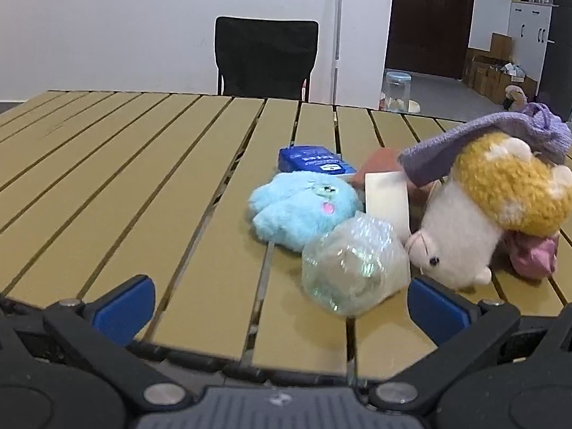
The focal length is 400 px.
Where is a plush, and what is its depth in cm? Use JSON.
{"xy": [300, 206], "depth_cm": 29.4}
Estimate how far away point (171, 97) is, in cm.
68.4
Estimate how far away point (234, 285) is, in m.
0.26
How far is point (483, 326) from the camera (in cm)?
8.0
